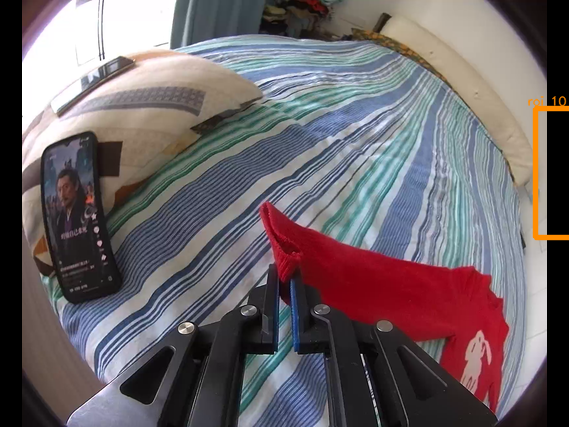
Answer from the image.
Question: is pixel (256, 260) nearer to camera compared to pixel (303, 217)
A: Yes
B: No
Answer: A: Yes

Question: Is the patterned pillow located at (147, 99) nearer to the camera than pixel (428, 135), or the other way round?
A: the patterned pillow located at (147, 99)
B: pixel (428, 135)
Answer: A: the patterned pillow located at (147, 99)

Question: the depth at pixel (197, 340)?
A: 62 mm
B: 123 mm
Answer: A: 62 mm

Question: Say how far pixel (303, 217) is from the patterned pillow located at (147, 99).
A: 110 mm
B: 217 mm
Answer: B: 217 mm

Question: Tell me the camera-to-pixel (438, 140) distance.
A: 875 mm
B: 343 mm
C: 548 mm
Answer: C: 548 mm

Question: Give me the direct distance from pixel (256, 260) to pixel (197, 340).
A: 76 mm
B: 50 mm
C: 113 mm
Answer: C: 113 mm

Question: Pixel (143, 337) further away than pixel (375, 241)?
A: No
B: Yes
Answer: A: No

